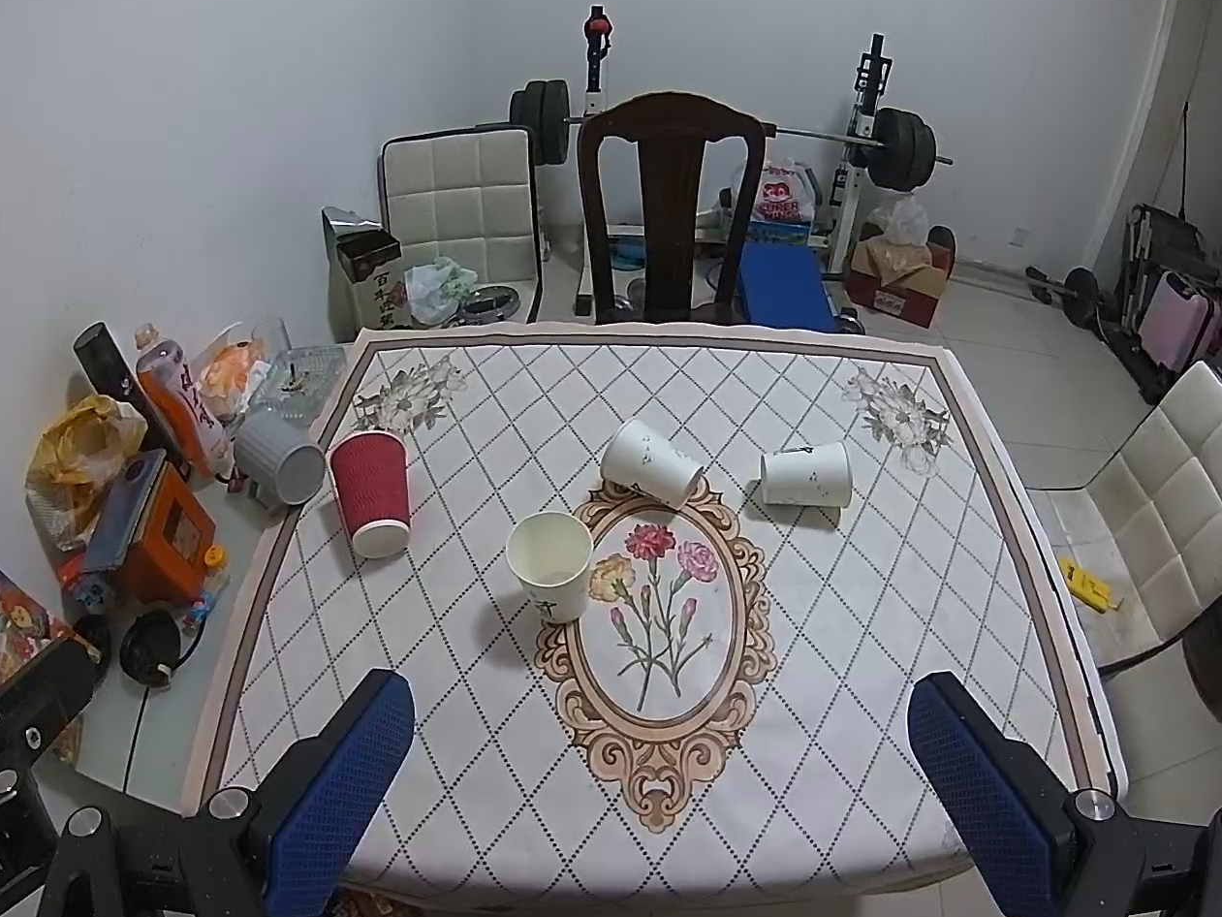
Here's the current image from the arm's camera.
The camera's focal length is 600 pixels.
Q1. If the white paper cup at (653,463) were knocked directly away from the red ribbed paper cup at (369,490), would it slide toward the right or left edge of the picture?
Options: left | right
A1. right

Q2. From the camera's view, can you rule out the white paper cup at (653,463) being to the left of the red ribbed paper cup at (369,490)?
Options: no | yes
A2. yes

